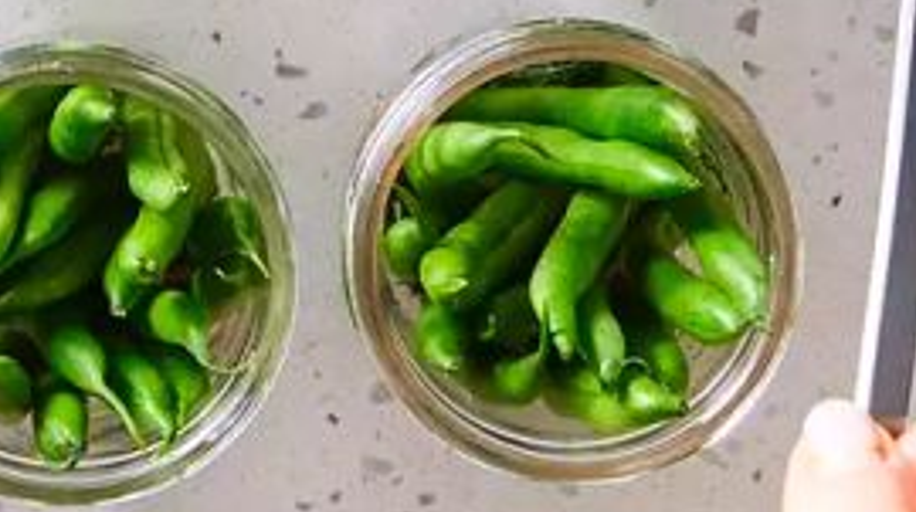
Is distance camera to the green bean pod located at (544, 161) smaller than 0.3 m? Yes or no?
no

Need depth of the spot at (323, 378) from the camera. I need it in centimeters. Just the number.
71.8

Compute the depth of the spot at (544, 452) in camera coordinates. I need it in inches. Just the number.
27.1

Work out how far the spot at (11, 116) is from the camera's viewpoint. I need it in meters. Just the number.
0.680

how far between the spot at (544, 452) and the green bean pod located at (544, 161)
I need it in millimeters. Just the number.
52

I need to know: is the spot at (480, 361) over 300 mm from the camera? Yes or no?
yes

